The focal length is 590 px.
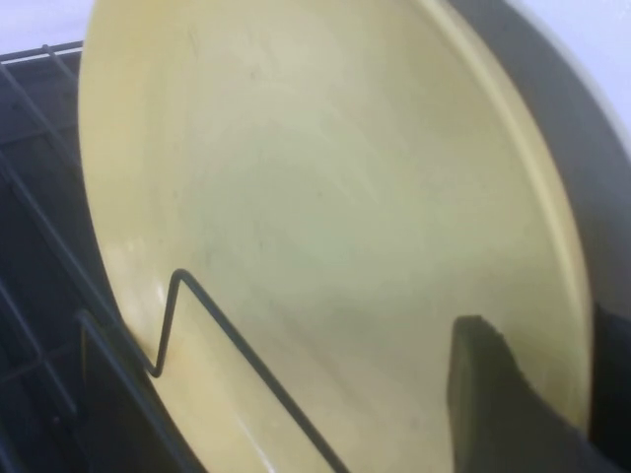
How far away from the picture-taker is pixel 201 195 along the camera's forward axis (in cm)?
19.9

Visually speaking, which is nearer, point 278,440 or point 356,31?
point 356,31

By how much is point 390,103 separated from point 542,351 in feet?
0.190

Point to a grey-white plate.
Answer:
(558,118)

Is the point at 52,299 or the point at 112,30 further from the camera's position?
the point at 52,299

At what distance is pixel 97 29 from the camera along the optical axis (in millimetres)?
177

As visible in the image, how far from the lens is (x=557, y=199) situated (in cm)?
9.3

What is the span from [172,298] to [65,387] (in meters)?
0.055

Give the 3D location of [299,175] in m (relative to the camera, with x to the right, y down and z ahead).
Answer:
(-0.002, -0.018, 0.159)

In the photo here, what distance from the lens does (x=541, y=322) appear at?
0.357 ft

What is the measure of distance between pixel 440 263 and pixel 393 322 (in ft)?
0.077

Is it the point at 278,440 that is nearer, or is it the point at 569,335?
the point at 569,335

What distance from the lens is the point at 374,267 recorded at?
148 mm

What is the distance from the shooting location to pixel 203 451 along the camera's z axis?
221 mm

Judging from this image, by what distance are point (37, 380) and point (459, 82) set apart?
0.658ft

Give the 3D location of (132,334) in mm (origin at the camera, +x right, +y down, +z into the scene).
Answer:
(-69, 36, 238)

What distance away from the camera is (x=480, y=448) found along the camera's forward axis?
70mm

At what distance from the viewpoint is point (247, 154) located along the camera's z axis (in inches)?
6.81
